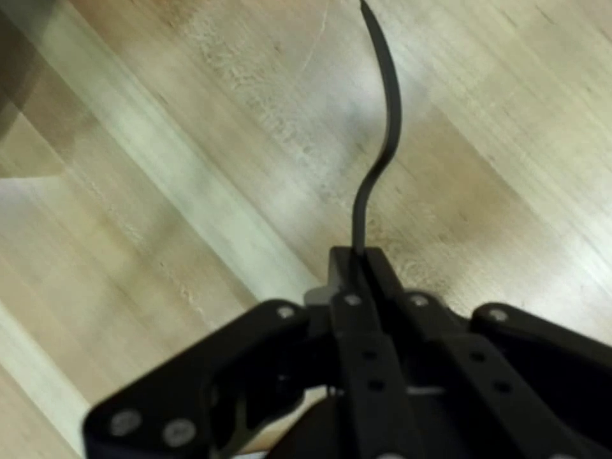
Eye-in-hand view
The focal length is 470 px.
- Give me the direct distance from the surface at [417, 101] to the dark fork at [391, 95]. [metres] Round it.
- About 0.01 meters apart.
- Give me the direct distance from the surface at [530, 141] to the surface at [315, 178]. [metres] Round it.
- About 0.08 meters apart.
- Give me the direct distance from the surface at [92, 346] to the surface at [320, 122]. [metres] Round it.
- About 0.15 meters apart.
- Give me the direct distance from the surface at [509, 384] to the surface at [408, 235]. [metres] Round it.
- About 0.10 meters apart.
